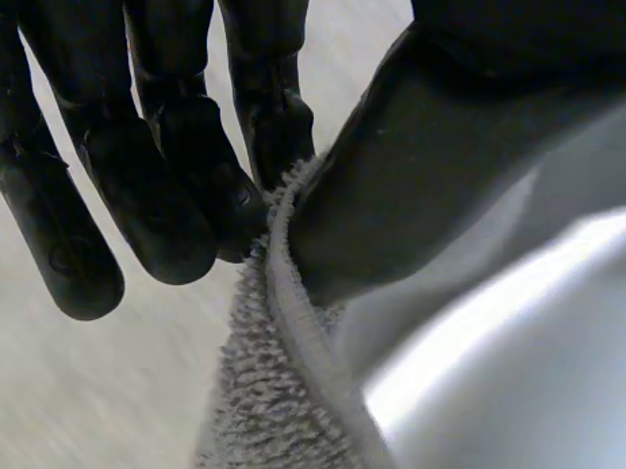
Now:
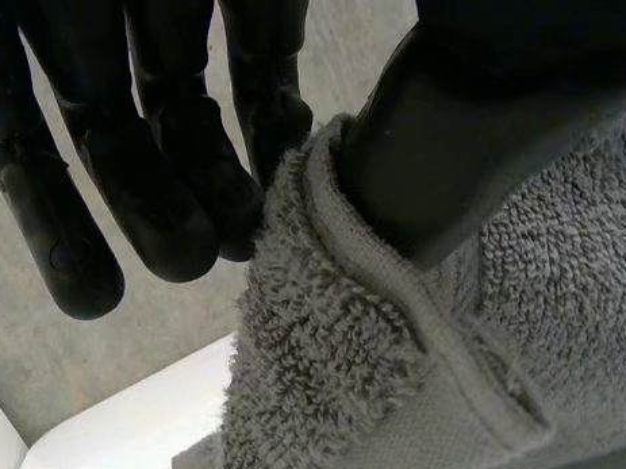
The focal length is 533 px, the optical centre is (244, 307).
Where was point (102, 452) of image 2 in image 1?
out of view
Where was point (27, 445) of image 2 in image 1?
out of view
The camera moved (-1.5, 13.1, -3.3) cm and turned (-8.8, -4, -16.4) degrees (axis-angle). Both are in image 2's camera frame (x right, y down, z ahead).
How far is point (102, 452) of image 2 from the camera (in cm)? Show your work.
In image 1: out of view, so can't triangulate
Depth ~ 53.8 cm
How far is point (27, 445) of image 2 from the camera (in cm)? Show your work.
In image 1: out of view, so can't triangulate
Depth ~ 67.5 cm
